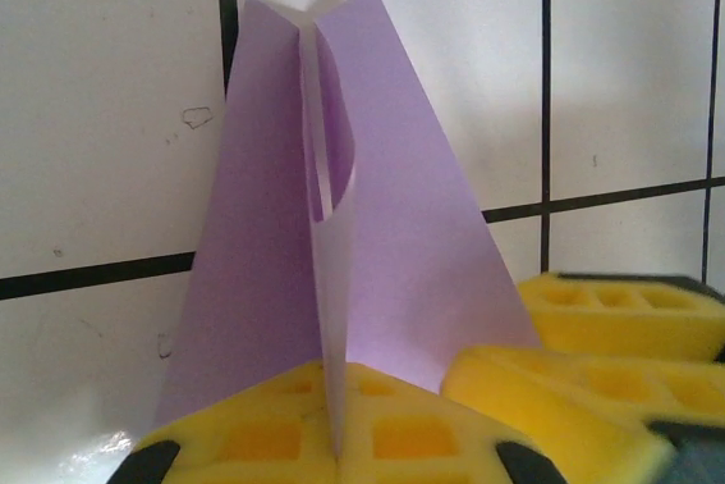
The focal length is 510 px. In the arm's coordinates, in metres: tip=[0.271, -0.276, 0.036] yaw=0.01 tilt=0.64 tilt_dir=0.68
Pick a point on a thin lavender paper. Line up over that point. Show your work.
Thin lavender paper: pixel (249, 327)
Spot straight below the gripper: (273, 345)
Gap right in the picture ≈ -0.005 m
Gap up in the picture ≈ 0.005 m
Picture right, in the arm's axes = (cos(yaw), sin(yaw)) = (cos(0.01), sin(0.01)) = (1.000, 0.010)
Picture up, in the arm's axes = (-sin(yaw), cos(yaw)) = (-0.010, 1.000)
Move = gap right · picture right + gap up · picture up = -0.005 · (1.000, 0.010) + 0.005 · (-0.010, 1.000) = (-0.005, 0.005) m
New position = tip + move = (0.271, -0.276) + (-0.005, 0.005) = (0.266, -0.271) m
Length of the move = √((-0.005)² + 0.005²) = 0.007 m
Lined up already (within 0.02 m)? 0.007 < 0.02, so yes
